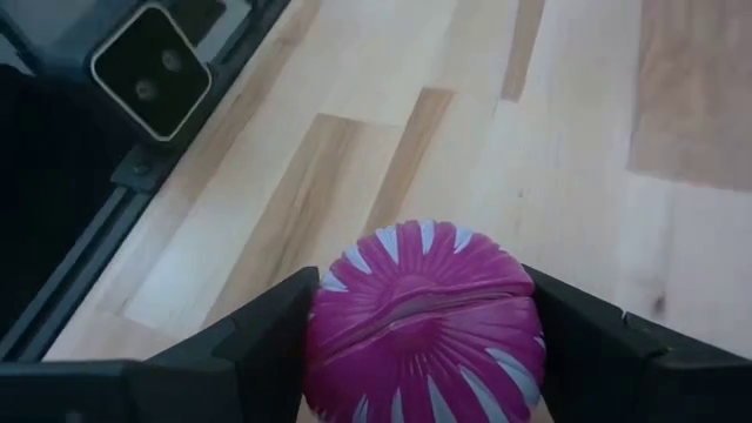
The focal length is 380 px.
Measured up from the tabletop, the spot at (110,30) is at 2.1 in.
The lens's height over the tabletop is 5.1 in.
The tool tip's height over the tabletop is 0.9 in.
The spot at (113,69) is 1.8 in above the tabletop.
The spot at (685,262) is 0.0 in above the tabletop.
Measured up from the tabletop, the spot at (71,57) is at 2.1 in.
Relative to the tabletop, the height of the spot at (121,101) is 1.5 in.
